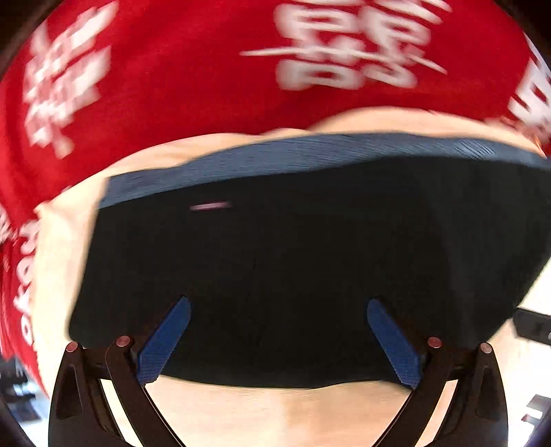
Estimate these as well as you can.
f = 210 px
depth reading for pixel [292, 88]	190 mm
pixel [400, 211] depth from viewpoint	150 mm
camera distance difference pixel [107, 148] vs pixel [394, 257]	80 mm
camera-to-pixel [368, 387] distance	113 mm
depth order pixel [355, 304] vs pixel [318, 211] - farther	pixel [318, 211]
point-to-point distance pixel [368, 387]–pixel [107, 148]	408 mm
